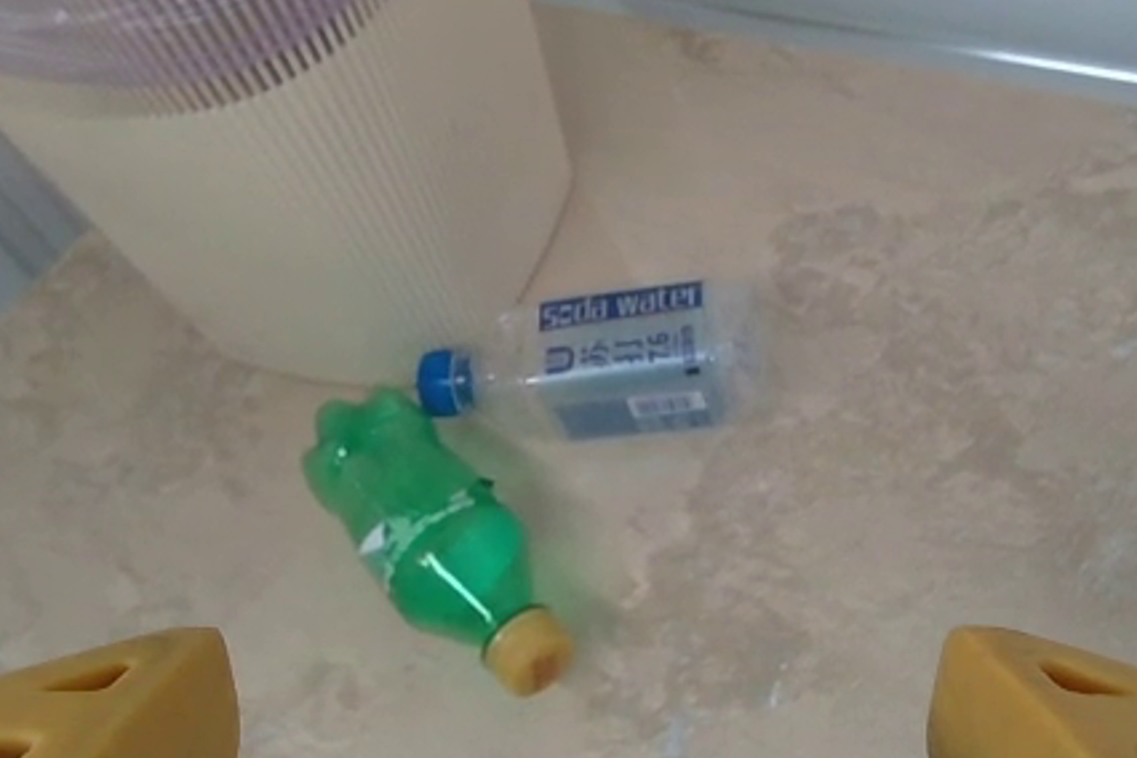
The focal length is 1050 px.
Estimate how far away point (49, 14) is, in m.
0.37
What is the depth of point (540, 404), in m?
0.47
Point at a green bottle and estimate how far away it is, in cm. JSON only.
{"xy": [436, 537], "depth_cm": 41.5}
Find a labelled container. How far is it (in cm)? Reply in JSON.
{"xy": [241, 9], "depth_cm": 37.1}
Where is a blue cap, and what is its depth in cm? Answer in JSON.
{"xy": [441, 372], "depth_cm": 49.4}
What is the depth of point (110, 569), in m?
0.52
